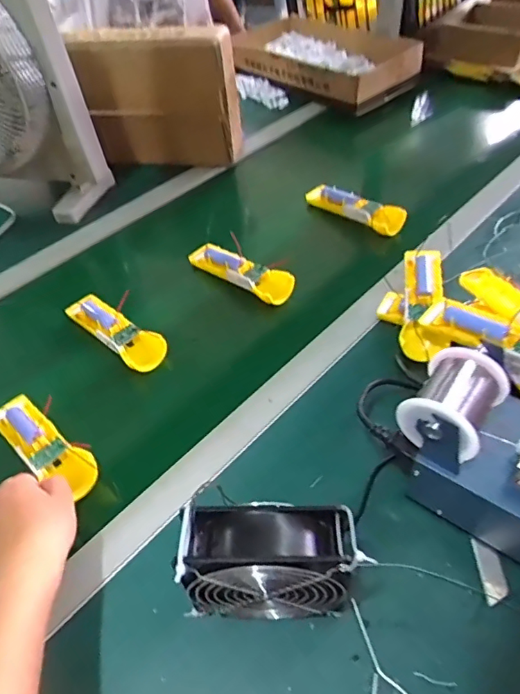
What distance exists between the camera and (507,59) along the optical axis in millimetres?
1051

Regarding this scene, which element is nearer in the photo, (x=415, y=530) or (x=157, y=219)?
(x=415, y=530)

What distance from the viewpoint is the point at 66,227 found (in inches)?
32.52

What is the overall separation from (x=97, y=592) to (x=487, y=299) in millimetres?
475

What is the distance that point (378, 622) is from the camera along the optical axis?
40.3 centimetres

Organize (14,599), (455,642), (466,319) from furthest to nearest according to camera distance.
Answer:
(466,319) > (455,642) > (14,599)

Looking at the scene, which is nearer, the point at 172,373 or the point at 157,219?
the point at 172,373

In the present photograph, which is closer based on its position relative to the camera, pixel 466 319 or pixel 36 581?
pixel 36 581

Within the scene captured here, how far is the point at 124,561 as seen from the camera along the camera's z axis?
17.70 inches

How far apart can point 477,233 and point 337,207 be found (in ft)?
0.69

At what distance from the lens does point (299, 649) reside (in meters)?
0.40

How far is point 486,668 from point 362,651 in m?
0.09

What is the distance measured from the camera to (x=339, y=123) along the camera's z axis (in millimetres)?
1035

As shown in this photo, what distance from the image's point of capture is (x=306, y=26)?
1.28 meters

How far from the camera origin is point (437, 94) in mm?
1328

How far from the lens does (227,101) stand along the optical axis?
0.84 meters

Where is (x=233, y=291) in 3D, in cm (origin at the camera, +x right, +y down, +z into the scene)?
(-3.8, -7.9, 72.2)

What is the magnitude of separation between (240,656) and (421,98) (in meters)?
1.23

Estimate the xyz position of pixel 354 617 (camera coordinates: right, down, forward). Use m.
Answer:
(0.076, 0.217, 0.404)

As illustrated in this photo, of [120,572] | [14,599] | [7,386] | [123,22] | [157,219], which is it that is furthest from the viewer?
[123,22]

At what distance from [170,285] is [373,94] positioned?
56.7 centimetres

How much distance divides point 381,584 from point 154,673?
195 millimetres

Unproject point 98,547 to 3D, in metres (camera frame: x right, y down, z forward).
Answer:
(-0.147, 0.182, 0.456)
